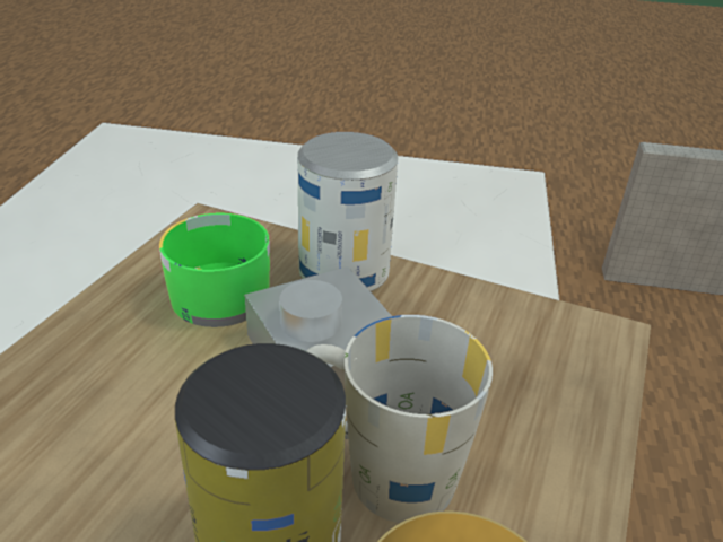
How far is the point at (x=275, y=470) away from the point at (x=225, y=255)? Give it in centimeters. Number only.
30.4
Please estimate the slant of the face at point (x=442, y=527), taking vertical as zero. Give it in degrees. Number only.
1
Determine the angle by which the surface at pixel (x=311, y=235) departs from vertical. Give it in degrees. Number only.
0
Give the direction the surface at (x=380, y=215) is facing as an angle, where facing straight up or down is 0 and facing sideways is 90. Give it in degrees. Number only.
90
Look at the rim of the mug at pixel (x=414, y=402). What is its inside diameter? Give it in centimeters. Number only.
7.1
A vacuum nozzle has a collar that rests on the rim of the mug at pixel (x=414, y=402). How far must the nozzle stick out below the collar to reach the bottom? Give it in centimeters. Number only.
9.0
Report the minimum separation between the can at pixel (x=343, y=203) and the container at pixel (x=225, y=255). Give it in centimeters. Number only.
2.6
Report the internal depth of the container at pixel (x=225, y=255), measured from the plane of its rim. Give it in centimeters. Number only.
4.5
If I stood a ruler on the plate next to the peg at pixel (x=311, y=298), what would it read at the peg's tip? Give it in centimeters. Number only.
2.0
